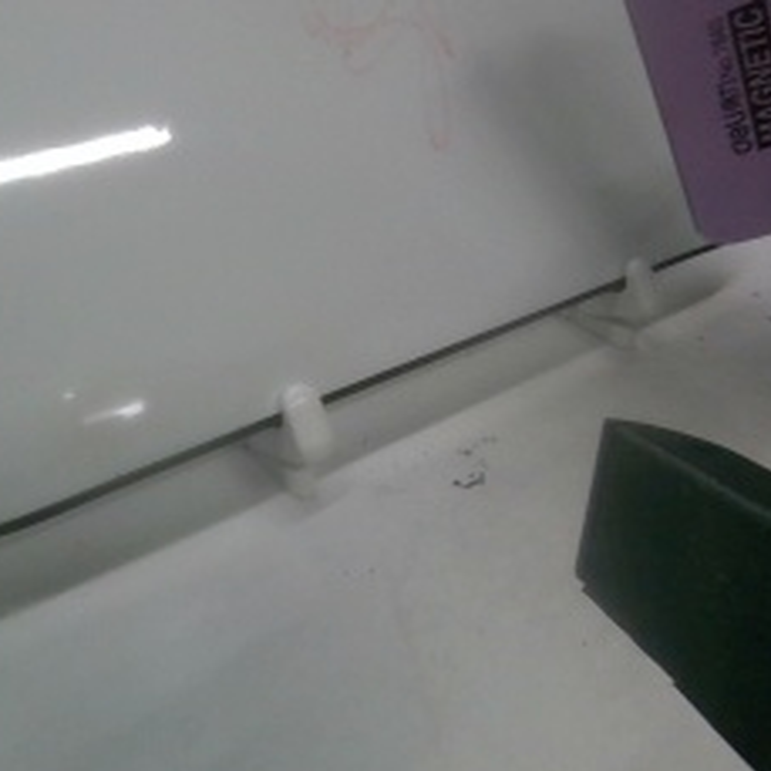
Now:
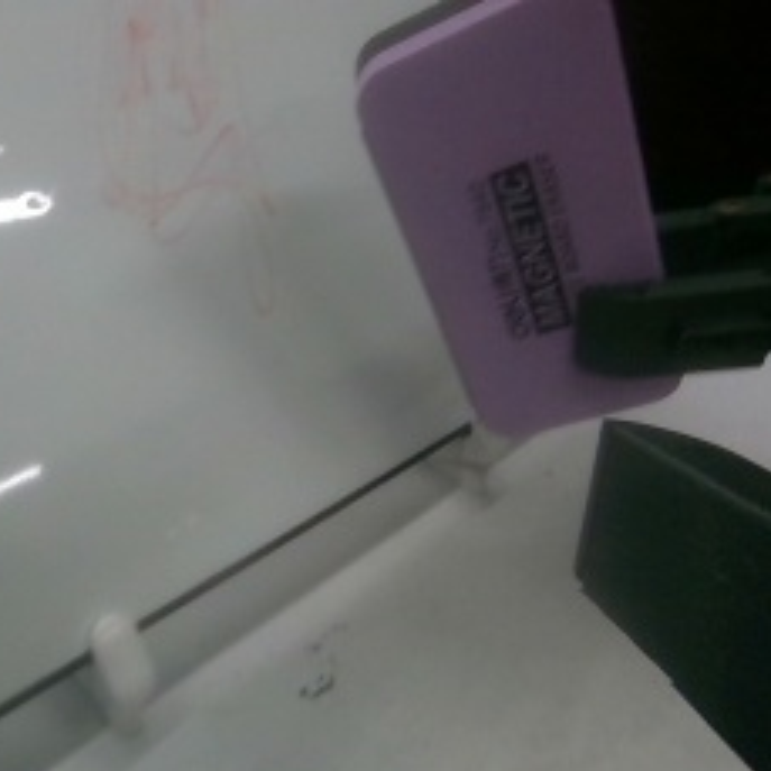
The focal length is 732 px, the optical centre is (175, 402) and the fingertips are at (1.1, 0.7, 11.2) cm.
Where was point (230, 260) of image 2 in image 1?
[412, 94]
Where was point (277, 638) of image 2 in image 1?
[433, 441]
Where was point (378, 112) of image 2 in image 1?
out of view
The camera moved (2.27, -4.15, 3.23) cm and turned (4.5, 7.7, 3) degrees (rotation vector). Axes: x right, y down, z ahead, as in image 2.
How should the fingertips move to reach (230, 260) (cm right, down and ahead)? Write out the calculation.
Match in image 1: (412, 94)
Lens distortion: small
Corrected for the turn = (412, 94) rotated by (-4.5, -7.7, -3) degrees = (288, 159)
Shift in y = 159 - 260 = -101 px
Pixels from centre = 159 - 402 = -243 px
Depth = (focal length × move down - pixels from centre × move ahead) / shift = (732 × (-4.15) - (-243) × 3.23) / (-101) = (-3037.8 - (-784.89)) / (-101) = -2252.91 / (-101) = 22.3 cm
Right of the camera = (x - centre x) × depth / focal length = (230 - 175) × 22.3 / 732 = 1.7 cm
Down from the camera = (y - centre y) × depth / focal length = (260 - 402) × 22.3 / 732 = -4.3 cm
From the fingertips = (right, down, depth) - fingertips = (1.7, -4.3, 22.3) - (1.1, 0.7, 11.2) = (0.6, -5.0, 11.1) cm
Between the fingers? no
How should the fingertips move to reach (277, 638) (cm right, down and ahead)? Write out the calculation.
Match in image 1: (433, 441)
Lens distortion: small
Corrected for the turn = (433, 441) rotated by (-4.5, -7.7, -3) degrees = (331, 486)
Shift in y = 486 - 638 = -152 px
Pixels from centre = 486 - 402 = 84 px
Depth = (focal length × move down - pixels from centre × move ahead) / shift = (732 × (-4.15) - 84 × 3.23) / (-152) = (-3037.8 - 271.32) / (-152) = -3309.12 / (-152) = 21.8 cm
Right of the camera = (x - centre x) × depth / focal length = (277 - 175) × 21.8 / 732 = 3.0 cm
Down from the camera = (y - centre y) × depth / focal length = (638 - 402) × 21.8 / 732 = 7.0 cm
From the fingertips = (right, down, depth) - fingertips = (3.0, 7.0, 21.8) - (1.1, 0.7, 11.2) = (1.9, 6.3, 10.6) cm
Between the fingers? no
